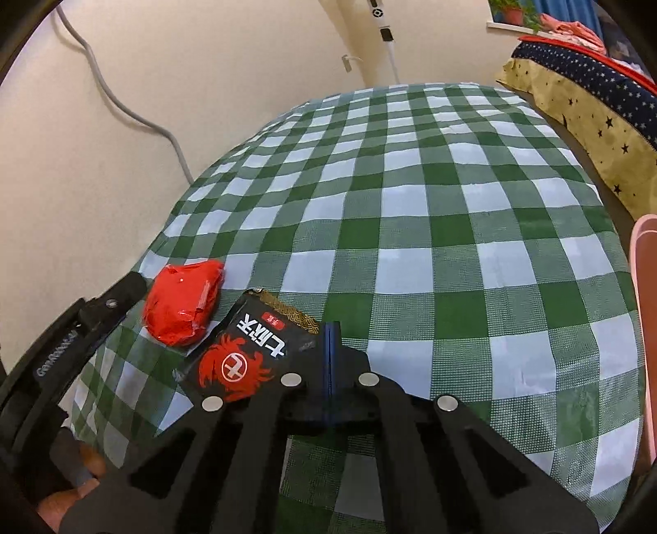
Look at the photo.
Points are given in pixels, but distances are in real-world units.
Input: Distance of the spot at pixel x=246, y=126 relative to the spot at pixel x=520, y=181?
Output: 17.9 inches
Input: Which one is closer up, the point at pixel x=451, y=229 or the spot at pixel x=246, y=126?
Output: the point at pixel x=451, y=229
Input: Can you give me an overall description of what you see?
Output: A surface covered with a green and white checked cloth stands against a pale wall, with a red packet and a black packet lying on it near the gripper. A grey cable hangs along the wall on the left. At the upper right there is a stack of bedding or padding with star patterns in navy and yellow, and part of a pink object shows at the right edge.
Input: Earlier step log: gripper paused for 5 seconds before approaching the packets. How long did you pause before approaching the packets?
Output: 5 seconds
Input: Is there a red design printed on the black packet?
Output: Yes, there is.
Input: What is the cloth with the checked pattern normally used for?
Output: It is normally used to cover and protect a surface such as a table.
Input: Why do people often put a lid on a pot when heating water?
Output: A lid traps heat, so the water boils faster and uses less energy.
